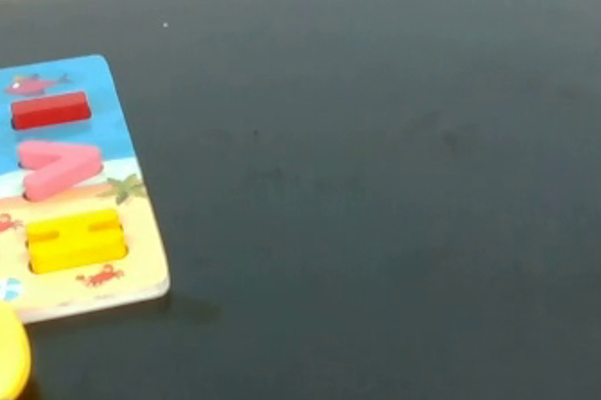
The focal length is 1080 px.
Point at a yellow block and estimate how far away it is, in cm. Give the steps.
Location: (74, 241)
Endpoints: (30, 249), (123, 231)
Apparent size = √((123 - 30)² + (249 - 231)²) = 95 px
True size ≈ 3.2 cm
Distance = focal length × true size / apparent size = 1080 × 3.2 / 95 = 36.4 cm
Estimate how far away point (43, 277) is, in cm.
36.2
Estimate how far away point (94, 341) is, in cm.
34.3
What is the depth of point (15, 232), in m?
0.381
